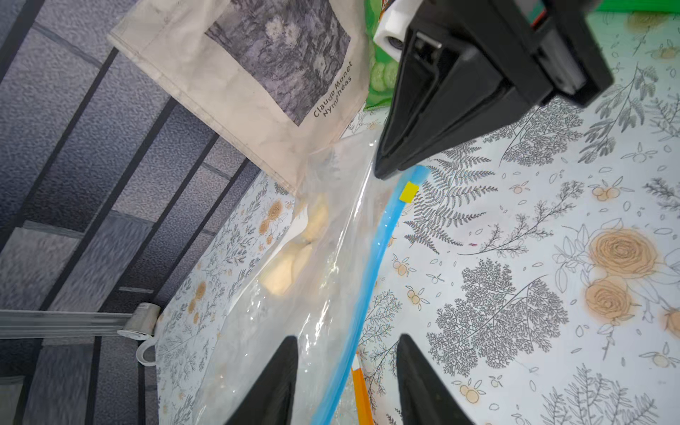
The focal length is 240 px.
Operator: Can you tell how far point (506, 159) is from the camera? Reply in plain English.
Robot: Roughly 28.1 cm.
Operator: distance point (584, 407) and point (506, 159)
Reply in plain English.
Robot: Roughly 22.3 cm in a straight line.
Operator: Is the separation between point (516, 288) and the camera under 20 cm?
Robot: No
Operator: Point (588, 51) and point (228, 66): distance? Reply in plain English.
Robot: Approximately 34.3 cm.
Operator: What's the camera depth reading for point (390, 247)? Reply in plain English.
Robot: About 32.6 cm from the camera.
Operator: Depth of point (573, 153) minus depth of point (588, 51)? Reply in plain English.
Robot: Point (573, 153) is 15.8 cm farther back.
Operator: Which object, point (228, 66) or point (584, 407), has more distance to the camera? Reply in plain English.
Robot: Point (228, 66) sits farther back.
